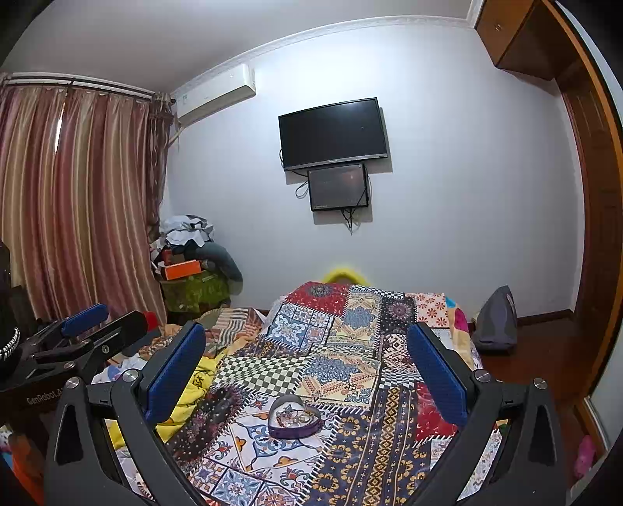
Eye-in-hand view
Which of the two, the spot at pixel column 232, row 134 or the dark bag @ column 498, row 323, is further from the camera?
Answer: spot at pixel column 232, row 134
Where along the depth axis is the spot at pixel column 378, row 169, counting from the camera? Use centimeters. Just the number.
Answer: 146.0
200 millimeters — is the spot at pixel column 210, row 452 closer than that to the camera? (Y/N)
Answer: N
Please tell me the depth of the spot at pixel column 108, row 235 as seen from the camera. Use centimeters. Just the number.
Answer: 145.7
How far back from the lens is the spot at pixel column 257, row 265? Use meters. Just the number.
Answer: 1.922
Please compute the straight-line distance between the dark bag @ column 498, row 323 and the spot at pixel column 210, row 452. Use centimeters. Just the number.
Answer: 158.3
